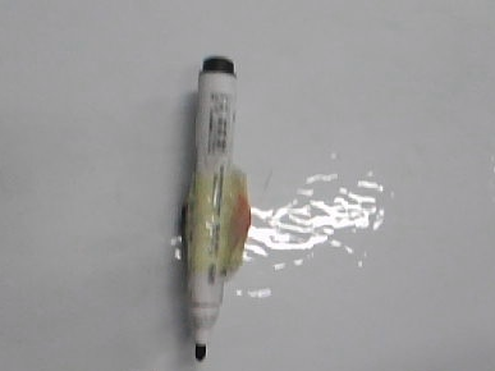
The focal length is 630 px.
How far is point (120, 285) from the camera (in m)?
0.278
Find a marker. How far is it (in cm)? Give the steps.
Location: (219, 214)
Edges: (218, 56), (218, 315)
Size in the image = 315 - 56 = 259 px
Physical size ≈ 10.6 cm
Distance = focal length * physical size / size in the image = 630 * 10.6 / 259 = 25.8 cm
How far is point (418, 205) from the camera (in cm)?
30.8
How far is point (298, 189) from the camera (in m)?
0.294
